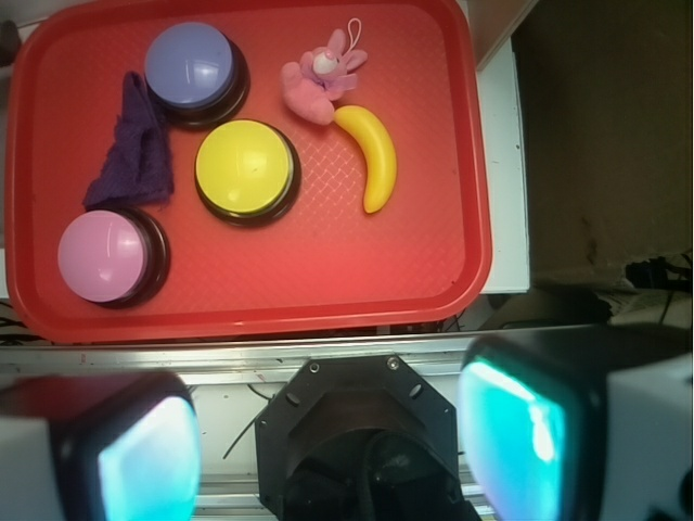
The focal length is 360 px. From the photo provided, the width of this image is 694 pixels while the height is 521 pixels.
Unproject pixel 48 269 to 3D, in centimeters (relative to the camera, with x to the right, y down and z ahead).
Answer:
(-25.8, 0.4, 31.2)

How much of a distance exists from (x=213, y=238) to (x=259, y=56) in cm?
17.1

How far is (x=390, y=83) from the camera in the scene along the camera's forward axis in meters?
0.322

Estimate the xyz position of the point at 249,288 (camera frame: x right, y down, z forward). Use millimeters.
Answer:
(-69, 19, 311)

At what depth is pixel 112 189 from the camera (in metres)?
0.304

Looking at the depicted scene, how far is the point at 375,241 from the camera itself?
12.40 inches

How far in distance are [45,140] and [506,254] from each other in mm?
446

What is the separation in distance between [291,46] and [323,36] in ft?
0.104

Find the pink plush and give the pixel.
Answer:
(320,81)

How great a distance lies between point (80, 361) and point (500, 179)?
417mm

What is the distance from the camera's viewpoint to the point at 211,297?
31.1 cm

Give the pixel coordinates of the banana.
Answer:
(374, 157)

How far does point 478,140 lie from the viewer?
0.308 metres

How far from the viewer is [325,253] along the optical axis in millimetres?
314

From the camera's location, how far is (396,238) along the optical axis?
316mm

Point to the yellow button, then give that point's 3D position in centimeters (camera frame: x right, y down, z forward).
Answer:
[246, 167], at (-6.6, -7.7, 28.2)

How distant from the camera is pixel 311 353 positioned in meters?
0.303
